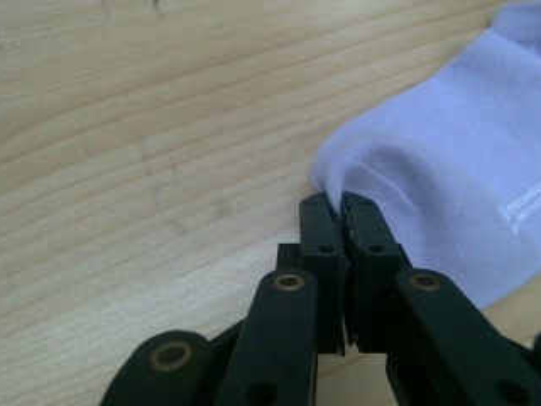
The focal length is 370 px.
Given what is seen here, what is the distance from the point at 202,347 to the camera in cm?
5.9

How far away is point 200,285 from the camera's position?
122mm

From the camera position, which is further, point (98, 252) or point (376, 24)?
point (376, 24)

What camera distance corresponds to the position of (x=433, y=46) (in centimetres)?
15.7

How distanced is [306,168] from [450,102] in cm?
6.3

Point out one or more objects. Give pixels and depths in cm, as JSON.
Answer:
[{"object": "sock", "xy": [482, 161], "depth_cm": 12.3}]

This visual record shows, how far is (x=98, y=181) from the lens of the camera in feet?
0.442

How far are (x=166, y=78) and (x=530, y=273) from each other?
0.493 feet

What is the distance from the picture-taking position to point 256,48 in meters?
0.155

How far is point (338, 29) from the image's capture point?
0.159 meters

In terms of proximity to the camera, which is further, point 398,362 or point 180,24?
point 180,24

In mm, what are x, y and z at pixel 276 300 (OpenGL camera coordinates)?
(1, -18, -67)

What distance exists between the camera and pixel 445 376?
1.99 inches

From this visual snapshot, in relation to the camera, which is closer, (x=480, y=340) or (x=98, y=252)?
(x=480, y=340)

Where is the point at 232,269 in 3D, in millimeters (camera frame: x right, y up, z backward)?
(-12, -22, -124)

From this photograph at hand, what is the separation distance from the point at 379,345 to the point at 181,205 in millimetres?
83

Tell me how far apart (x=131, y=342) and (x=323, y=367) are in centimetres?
6.0

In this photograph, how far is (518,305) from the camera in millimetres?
111
